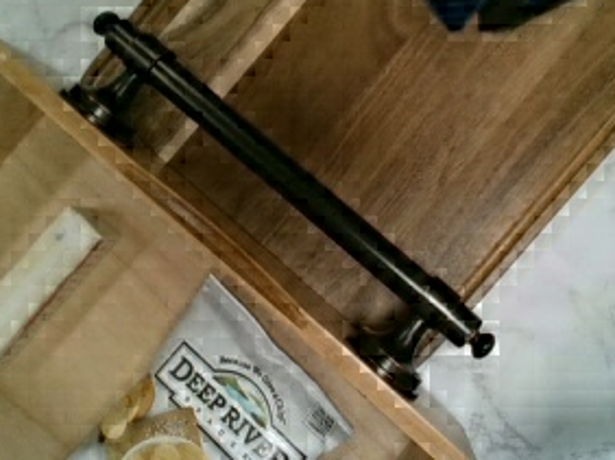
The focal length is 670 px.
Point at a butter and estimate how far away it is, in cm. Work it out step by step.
Position in the image: (22, 288)
Edge pixels: (6, 275), (40, 305)
Apparent size = √((40 − 6)² + (305 − 275)²) = 45 px
Actual size ≈ 2.9 cm
Distance from the camera = focal length × actual size / apparent size = 670 × 2.9 / 45 = 43.2 cm
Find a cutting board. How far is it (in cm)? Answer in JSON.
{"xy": [483, 123], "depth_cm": 44.4}
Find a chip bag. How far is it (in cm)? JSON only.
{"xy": [243, 395], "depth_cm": 41.0}
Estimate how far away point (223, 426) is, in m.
0.405
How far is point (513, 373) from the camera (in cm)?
44.8
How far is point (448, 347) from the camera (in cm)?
45.2
